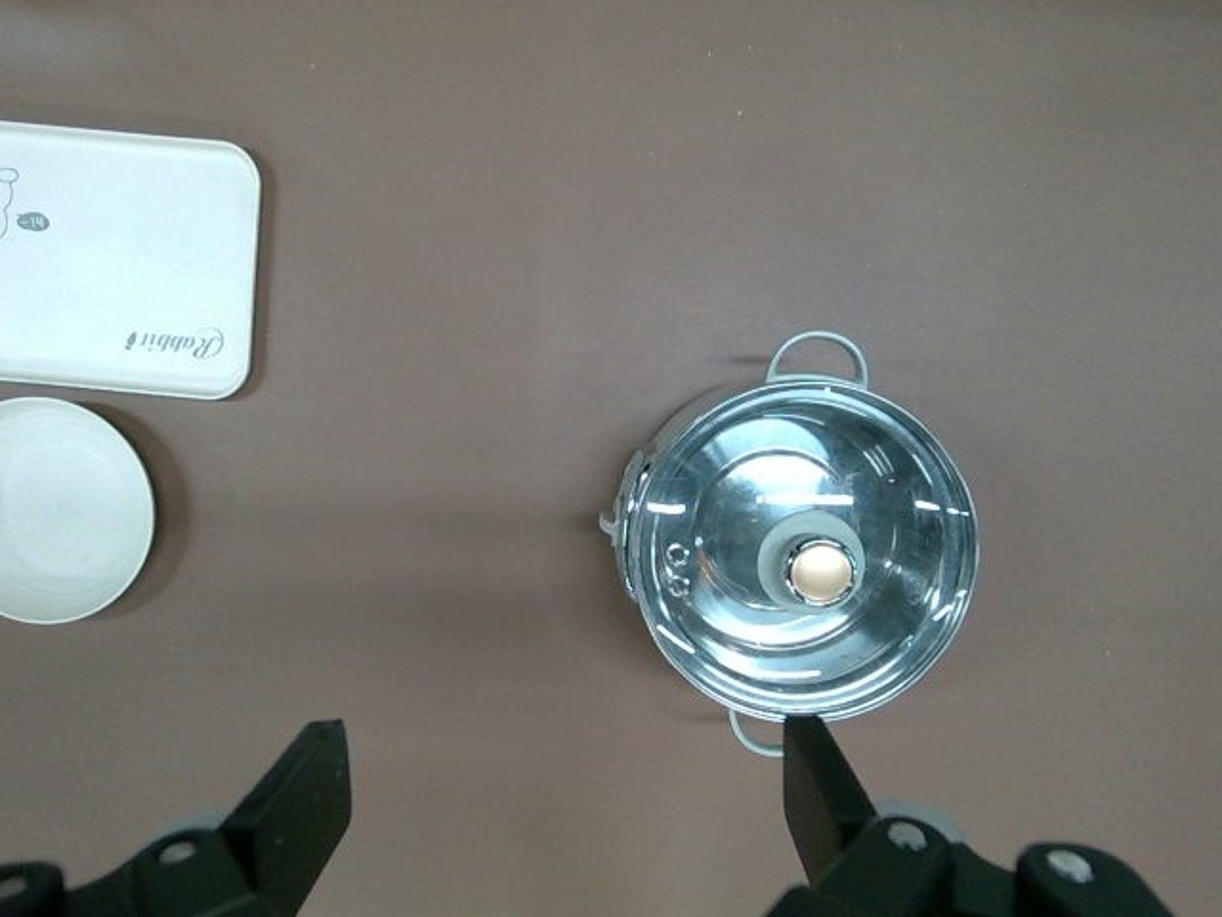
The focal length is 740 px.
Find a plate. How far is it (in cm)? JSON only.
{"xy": [73, 482], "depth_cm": 65.3}
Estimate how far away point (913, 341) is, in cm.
63.0
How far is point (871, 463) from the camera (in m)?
0.557
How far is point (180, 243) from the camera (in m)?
0.638
